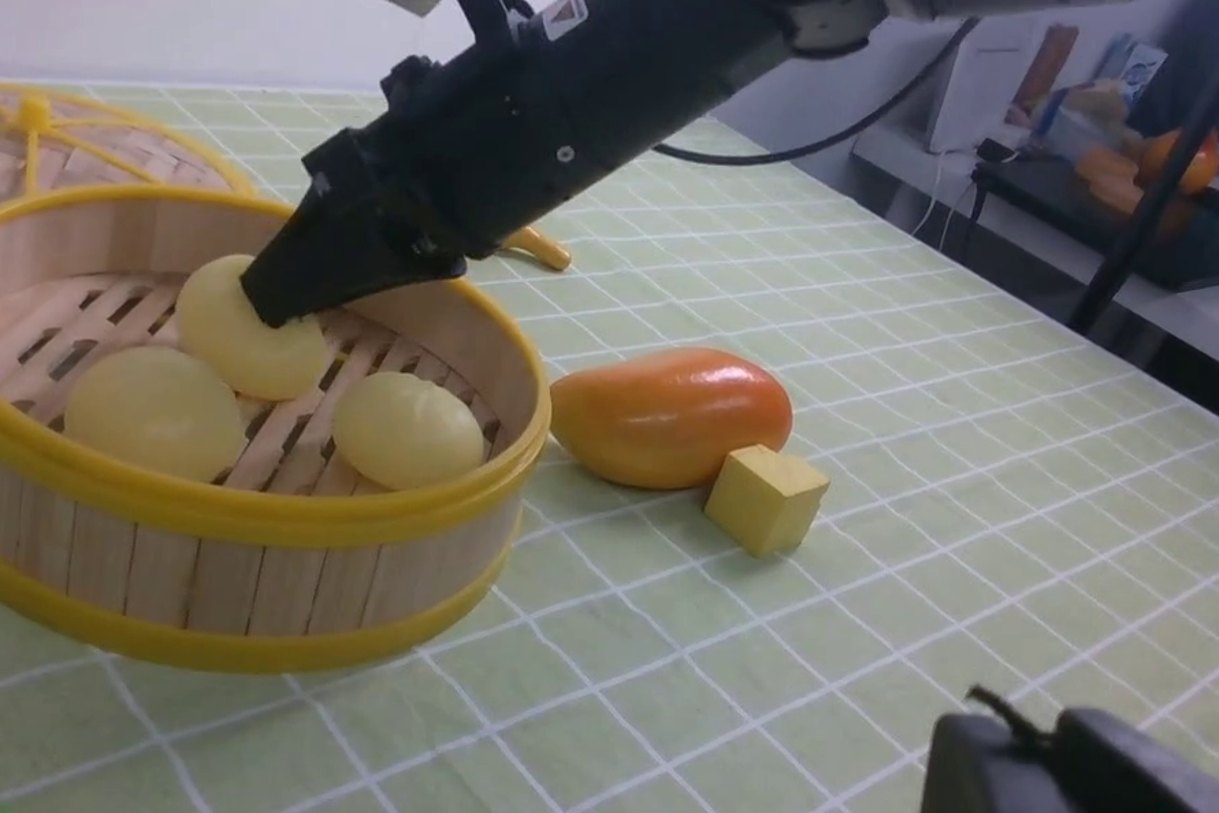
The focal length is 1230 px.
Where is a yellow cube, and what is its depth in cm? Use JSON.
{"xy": [769, 487], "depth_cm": 52.8}
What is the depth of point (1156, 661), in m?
0.57
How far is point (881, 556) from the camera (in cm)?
57.8
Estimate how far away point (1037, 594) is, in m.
0.59
